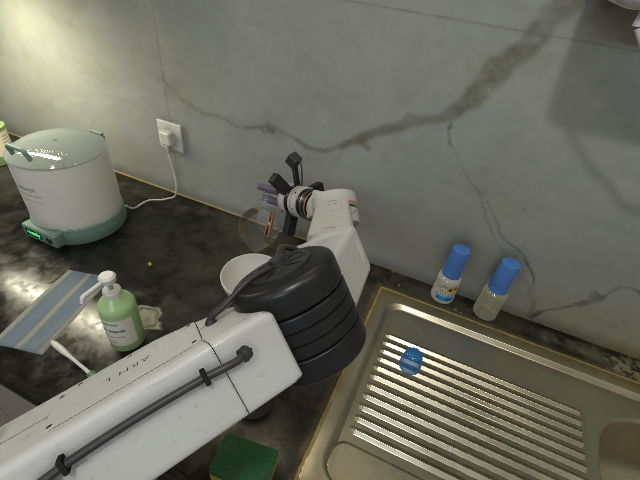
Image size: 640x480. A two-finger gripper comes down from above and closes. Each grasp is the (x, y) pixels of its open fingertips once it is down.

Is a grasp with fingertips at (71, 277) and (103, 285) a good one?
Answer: No

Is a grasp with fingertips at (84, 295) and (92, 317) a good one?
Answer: Yes

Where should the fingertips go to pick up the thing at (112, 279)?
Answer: [[75, 308], [124, 283]]

